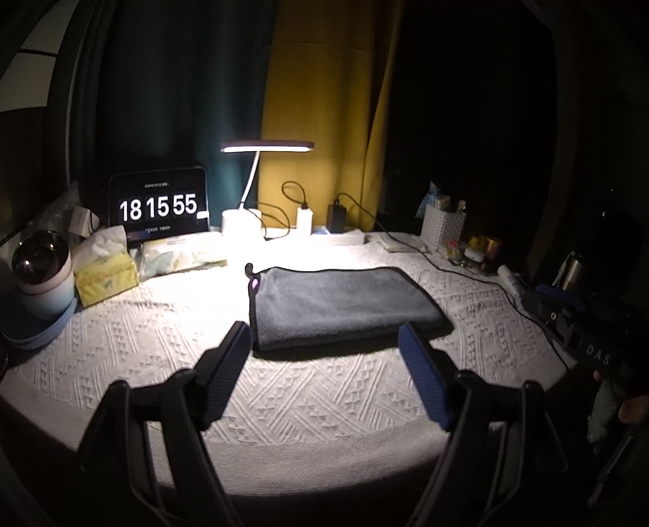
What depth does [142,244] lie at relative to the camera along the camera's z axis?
0.438 m

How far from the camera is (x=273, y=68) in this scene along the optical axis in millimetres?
434

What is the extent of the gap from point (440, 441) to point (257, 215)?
54.5 cm

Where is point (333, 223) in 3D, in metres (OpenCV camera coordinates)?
(0.026, -0.094, 0.610)

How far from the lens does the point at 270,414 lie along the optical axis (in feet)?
0.710

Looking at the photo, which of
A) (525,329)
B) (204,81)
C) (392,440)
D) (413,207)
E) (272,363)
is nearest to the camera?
(392,440)

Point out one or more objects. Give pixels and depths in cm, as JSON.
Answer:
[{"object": "lamp", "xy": [268, 146], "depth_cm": 35.8}, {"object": "white-clothed tabletop", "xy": [325, 405], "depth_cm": 23.5}]

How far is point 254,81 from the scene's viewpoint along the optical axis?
454 mm

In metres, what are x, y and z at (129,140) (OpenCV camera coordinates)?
(-0.474, -0.298, 0.416)

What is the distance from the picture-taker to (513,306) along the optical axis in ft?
1.381

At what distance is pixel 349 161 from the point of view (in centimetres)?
58.8

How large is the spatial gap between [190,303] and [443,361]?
0.368 metres

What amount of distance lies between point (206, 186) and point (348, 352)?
483mm

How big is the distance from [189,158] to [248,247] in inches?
10.69

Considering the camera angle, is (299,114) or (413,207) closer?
(299,114)

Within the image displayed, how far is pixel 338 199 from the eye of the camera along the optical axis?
597mm

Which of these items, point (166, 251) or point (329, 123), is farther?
point (329, 123)

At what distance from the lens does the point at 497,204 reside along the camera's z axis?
30.26 inches
